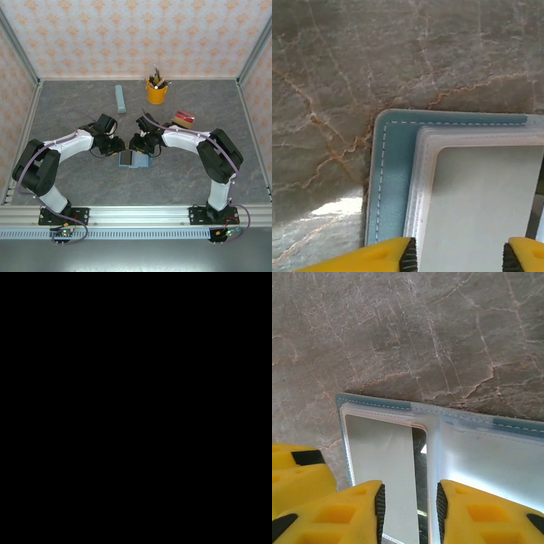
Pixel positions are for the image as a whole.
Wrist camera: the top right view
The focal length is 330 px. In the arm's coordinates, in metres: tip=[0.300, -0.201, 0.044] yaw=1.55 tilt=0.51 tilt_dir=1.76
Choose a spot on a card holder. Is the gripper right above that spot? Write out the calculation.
Card holder: at (391, 180)
Where the gripper would land: (429, 214)
Gap right in the image ≈ -0.010 m
Gap up in the image ≈ 0.014 m
Image right, in the arm's axes = (cos(yaw), sin(yaw)) = (cos(1.55), sin(1.55)) = (0.021, 1.000)
Image up, in the arm's axes = (-sin(yaw), cos(yaw)) = (-1.000, 0.021)
Move = gap right × image right + gap up × image up = -0.010 × (0.021, 1.000) + 0.014 × (-1.000, 0.021) = (-0.014, -0.010) m
New position = tip + move = (0.300, -0.201) + (-0.014, -0.010) = (0.286, -0.211) m
Length of the move = √((-0.014)² + (-0.010)²) = 0.017 m
Lined up (within 0.02 m)? 0.017 < 0.02, so yes
